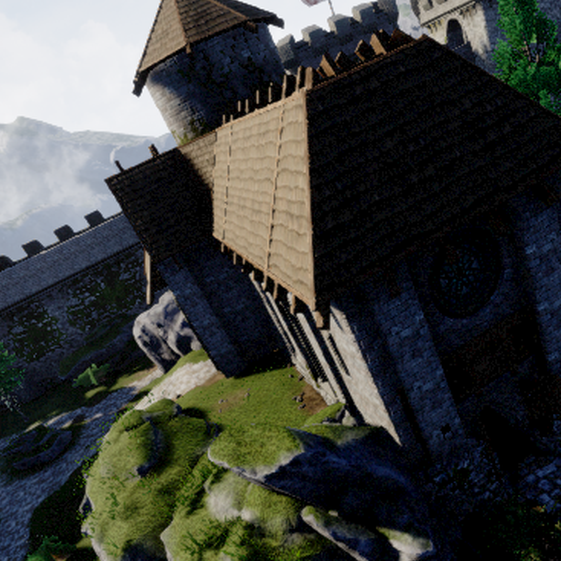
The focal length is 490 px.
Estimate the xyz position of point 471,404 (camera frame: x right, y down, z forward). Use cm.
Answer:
(476, 309, 1133)

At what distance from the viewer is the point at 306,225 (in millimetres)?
9749

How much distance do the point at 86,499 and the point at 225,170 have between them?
15943mm

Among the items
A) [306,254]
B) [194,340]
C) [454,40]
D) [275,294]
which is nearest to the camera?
[306,254]

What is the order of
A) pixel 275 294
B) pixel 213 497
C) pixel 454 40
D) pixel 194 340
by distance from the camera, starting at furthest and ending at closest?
1. pixel 454 40
2. pixel 194 340
3. pixel 213 497
4. pixel 275 294

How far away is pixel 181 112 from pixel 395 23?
33724 mm

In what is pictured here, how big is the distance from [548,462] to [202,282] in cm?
1466

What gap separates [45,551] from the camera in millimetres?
21746

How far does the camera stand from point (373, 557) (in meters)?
9.70

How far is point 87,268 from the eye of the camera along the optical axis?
47.0 m

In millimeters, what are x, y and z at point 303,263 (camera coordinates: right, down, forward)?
(496, -263, 9770)

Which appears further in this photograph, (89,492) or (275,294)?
(89,492)

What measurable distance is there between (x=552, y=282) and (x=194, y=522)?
1120cm

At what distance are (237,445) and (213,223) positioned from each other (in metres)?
11.0

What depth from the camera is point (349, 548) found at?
382 inches

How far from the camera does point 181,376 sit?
25213mm

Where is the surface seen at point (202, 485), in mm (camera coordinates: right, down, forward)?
(-2352, 6287, 14566)

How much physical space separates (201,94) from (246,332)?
942 cm

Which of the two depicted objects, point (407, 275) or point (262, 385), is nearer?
point (407, 275)

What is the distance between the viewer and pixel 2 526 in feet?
89.8

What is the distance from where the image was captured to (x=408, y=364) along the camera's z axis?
1018cm

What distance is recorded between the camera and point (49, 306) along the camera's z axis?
47158 millimetres

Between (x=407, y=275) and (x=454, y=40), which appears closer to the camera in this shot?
(x=407, y=275)
